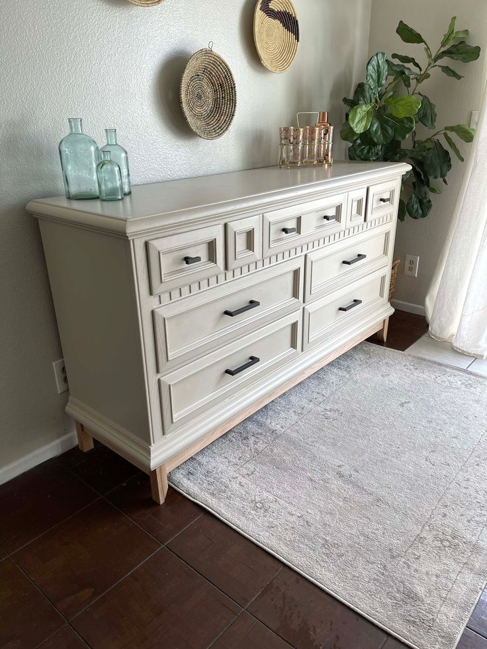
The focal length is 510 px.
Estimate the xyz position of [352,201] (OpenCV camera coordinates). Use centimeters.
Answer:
(45, -51, 211)

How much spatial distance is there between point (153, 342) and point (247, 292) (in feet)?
1.37

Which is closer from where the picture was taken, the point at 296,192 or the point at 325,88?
the point at 296,192

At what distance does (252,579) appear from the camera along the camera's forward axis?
54.2 inches

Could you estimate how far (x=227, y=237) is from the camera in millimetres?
1557

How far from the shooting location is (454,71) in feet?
8.30

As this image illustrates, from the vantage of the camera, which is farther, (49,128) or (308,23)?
(308,23)

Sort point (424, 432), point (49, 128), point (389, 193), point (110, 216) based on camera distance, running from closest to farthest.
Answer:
point (110, 216)
point (49, 128)
point (424, 432)
point (389, 193)

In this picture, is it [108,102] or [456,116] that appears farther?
[456,116]

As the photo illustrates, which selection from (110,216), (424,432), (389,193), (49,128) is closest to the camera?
(110,216)

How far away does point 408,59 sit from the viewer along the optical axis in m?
2.57

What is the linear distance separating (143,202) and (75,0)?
666 millimetres

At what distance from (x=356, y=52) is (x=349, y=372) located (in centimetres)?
178

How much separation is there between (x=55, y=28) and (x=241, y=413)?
4.52 ft

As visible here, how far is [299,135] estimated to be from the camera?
7.49ft

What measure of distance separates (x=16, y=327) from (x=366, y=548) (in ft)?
4.22

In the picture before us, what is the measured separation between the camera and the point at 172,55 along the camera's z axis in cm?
189

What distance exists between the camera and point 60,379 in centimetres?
184

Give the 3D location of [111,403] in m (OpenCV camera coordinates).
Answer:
(-0.43, 0.26, 1.65)

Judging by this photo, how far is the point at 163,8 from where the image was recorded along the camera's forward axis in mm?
1818

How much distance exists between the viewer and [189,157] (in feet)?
6.76

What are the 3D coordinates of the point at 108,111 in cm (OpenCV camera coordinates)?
(-46, -73, 174)

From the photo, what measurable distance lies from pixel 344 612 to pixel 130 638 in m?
0.53
